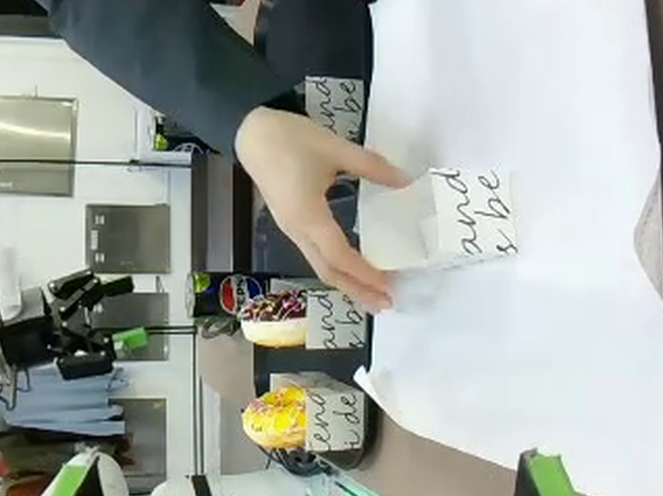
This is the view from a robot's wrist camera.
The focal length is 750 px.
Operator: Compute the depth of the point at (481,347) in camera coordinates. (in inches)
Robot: 17.9
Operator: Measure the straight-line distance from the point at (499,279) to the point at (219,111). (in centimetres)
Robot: 25.0
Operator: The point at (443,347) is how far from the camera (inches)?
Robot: 19.2
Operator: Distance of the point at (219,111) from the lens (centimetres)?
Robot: 55.7
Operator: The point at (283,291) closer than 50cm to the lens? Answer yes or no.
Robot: No
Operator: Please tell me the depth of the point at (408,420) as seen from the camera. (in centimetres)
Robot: 50.5
